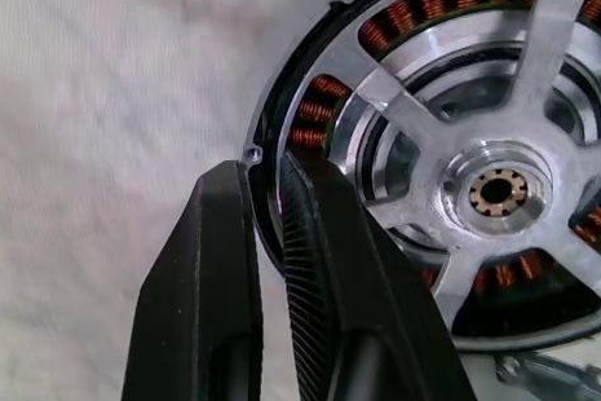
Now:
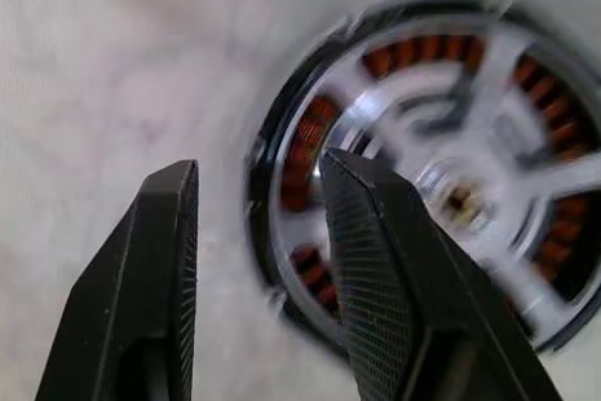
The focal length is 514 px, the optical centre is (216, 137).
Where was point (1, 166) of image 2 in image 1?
out of view
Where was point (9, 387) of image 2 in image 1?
[0, 239]
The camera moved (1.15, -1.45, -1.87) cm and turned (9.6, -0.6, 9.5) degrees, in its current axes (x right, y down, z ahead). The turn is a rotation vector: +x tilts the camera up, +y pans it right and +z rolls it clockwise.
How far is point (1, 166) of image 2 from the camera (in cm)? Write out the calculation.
In image 1: out of view, so can't triangulate
Depth by eye ≈ 14.5 cm
